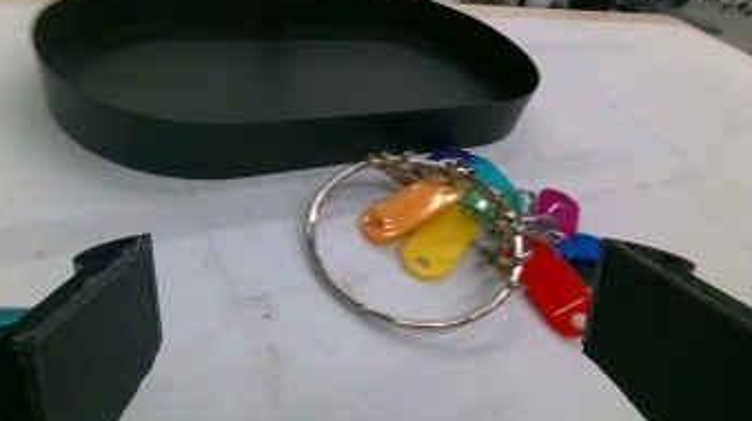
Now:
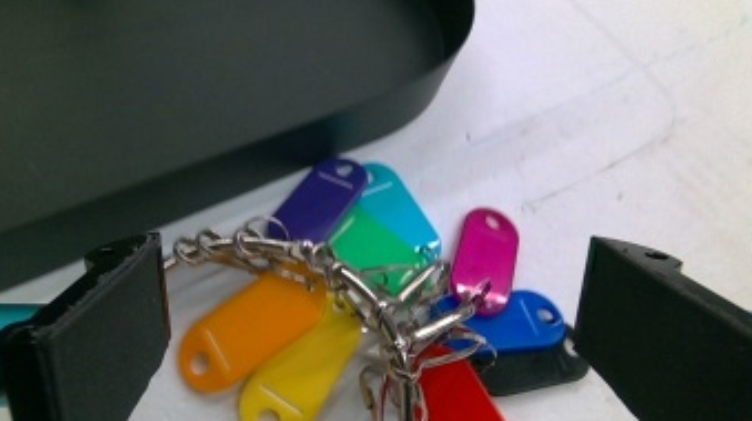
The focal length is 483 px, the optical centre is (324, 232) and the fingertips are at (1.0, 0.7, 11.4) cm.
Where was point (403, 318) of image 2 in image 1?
[513, 208]
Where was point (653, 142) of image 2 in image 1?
[674, 179]
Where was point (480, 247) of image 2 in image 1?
[553, 203]
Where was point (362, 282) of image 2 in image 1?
[483, 188]
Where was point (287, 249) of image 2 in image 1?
[435, 165]
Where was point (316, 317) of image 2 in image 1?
[451, 207]
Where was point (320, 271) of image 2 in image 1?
[457, 175]
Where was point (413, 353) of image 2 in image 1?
[519, 227]
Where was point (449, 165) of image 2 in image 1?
[526, 167]
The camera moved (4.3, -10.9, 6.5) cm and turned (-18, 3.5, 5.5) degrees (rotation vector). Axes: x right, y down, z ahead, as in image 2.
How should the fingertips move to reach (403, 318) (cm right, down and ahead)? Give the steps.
In image 1: (513, 208)
Lens distortion: small
Corrected for the turn = (513, 208) rotated by (18, -3.5, -5.5) degrees = (481, 32)
Shift in y = 32 - 318 = -286 px
Pixels from centre = 32 - 232 = -200 px
Depth = (focal length · move down - pixels from centre · move ahead) / shift = (483 · (-10.9) - (-200) · 6.5) / (-286) = (-5264.7 - (-1300)) / (-286) = -3964.7 / (-286) = 13.9 cm
Right of the camera = (x - centre x) · depth / focal length = (403 - 324) · 13.9 / 483 = 2.3 cm
Down from the camera = (y - centre y) · depth / focal length = (318 - 232) · 13.9 / 483 = 2.5 cm
Offset = (right, down, depth) - fingertips = (2.3, 2.5, 13.9) - (1.0, 0.7, 11.4) = (1.3, 1.8, 2.5) cm
Between the fingers? no
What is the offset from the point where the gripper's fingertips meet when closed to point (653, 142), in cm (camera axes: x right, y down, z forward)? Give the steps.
In image 1: (674, 179)
Lens distortion: small
Corrected for the turn = (674, 179) rotated by (18, -3.5, -5.5) degrees = (648, -15)
Shift in y = -15 - 142 = -157 px
Pixels from centre = -15 - 232 = -247 px
Depth = (focal length · move down - pixels from centre · move ahead) / shift = (483 · (-10.9) - (-247) · 6.5) / (-157) = (-5264.7 - (-1605.5)) / (-157) = -3659.2 / (-157) = 23.3 cm
Right of the camera ≈ 16.1 cm
Down from the camera ≈ -4.4 cm
Offset = (right, down, depth) - fingertips = (16.1, -4.4, 23.3) - (1.0, 0.7, 11.4) = (15.1, -5.1, 11.9) cm
Between the fingers? no
